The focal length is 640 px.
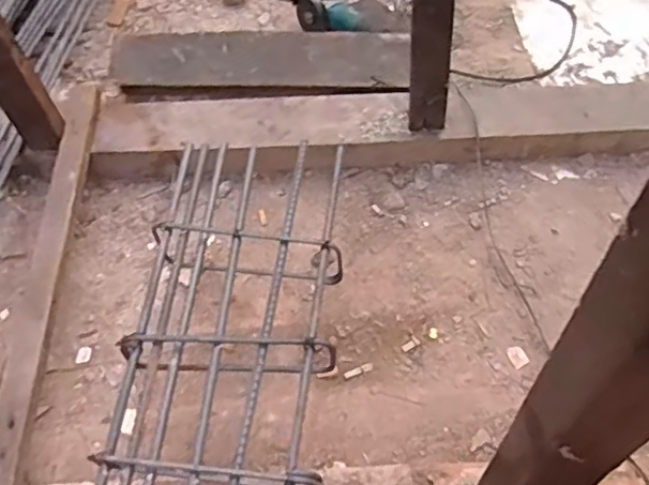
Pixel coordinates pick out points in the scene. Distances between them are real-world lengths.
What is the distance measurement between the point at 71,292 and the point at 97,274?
5.1 cm

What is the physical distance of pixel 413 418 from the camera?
0.931 meters

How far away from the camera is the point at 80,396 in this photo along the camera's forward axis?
992 millimetres

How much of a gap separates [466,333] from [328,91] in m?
0.526

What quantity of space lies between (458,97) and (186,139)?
49.5cm

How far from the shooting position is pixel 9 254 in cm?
114.4

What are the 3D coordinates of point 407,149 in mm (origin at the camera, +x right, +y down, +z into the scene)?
(153, -171, 1161)

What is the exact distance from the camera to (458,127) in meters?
1.125

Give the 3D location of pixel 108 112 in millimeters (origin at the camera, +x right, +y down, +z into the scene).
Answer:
(-394, -238, 1190)

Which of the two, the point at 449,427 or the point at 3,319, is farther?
the point at 3,319

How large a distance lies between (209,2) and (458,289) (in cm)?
101.2

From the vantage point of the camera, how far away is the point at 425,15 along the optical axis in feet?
3.084

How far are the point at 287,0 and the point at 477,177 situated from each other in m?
0.756

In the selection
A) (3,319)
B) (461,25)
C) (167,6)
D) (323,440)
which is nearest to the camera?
(323,440)

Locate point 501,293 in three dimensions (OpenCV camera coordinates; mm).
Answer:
(291, 84, 1034)

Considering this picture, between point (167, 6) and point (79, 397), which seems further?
point (167, 6)

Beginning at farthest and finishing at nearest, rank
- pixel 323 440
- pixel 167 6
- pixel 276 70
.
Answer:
pixel 167 6 → pixel 276 70 → pixel 323 440

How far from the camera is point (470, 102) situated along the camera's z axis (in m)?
1.141

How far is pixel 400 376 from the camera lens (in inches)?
38.36

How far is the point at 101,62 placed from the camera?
1427 mm

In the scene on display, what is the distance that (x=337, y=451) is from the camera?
2.975ft

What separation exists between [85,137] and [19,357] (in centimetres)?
41.6

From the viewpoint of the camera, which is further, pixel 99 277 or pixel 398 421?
pixel 99 277
